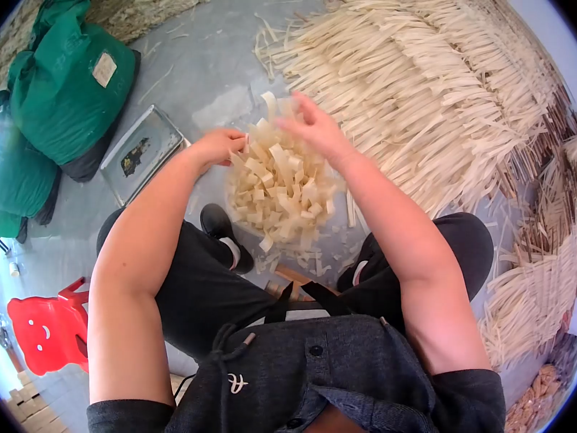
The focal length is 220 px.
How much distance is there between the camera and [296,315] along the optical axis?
0.34 metres

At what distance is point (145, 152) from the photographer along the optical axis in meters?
0.62

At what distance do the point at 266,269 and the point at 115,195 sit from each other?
0.61m

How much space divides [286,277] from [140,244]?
552 millimetres

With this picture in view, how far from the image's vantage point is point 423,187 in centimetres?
68.0

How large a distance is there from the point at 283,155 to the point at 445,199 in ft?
2.23

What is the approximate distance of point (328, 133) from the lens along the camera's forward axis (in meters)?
0.30

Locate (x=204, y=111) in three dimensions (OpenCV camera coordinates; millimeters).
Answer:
(-325, -408, 745)

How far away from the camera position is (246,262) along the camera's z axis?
0.68 m

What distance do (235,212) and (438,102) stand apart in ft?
2.45

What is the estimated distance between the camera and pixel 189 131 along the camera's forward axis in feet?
2.46

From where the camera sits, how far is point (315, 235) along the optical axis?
0.35 meters

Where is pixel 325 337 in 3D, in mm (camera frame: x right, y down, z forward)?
(41, 132, 214)

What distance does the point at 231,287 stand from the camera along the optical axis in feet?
1.15

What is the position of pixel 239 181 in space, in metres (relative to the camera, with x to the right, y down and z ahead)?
(-0.090, -0.064, 0.396)

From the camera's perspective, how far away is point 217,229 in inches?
24.53
